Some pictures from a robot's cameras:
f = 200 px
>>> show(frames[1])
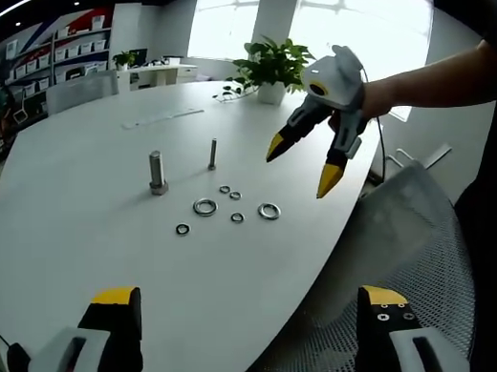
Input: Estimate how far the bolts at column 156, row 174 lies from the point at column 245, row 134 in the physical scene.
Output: about 13 in
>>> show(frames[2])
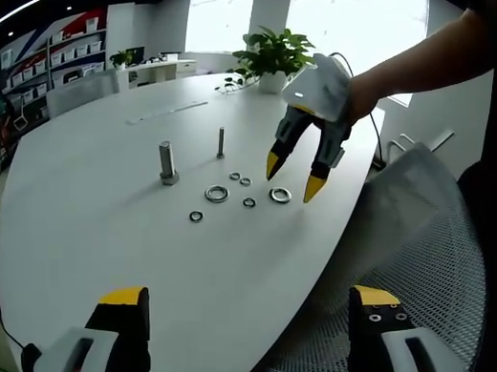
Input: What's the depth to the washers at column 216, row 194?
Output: about 12 in
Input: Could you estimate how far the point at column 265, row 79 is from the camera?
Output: about 34 in
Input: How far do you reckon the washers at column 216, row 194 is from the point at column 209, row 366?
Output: about 9 in
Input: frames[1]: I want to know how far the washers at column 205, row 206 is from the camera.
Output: about 12 in
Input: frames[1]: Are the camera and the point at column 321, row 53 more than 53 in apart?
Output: yes
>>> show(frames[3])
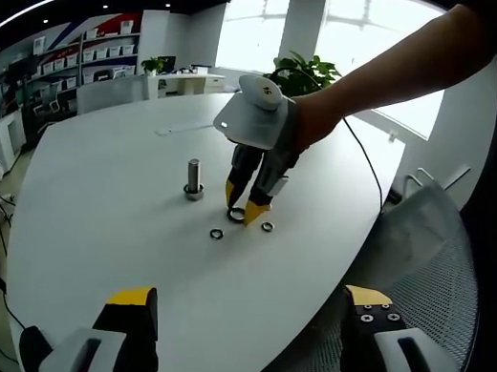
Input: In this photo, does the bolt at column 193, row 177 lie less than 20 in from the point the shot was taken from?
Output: yes
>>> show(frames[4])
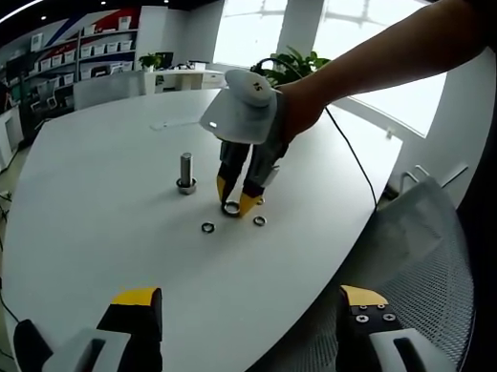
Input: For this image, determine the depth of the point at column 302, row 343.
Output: about 6 in
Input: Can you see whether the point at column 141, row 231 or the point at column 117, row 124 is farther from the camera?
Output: the point at column 117, row 124
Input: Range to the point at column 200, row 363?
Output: about 5 in
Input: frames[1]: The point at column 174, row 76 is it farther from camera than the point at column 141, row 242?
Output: yes
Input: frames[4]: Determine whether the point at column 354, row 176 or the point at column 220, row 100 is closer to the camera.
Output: the point at column 220, row 100
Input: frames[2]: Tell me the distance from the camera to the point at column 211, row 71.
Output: about 136 in
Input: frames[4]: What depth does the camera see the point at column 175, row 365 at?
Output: about 5 in
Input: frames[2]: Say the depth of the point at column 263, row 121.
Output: about 23 in
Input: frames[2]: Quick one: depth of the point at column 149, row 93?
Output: about 31 in
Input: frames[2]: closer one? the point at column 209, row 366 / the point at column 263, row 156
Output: the point at column 209, row 366
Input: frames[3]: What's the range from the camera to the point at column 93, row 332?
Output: about 2 in
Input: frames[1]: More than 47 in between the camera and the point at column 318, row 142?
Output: no
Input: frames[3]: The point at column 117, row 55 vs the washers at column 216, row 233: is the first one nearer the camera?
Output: no
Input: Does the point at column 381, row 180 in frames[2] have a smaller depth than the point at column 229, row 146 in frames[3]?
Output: yes
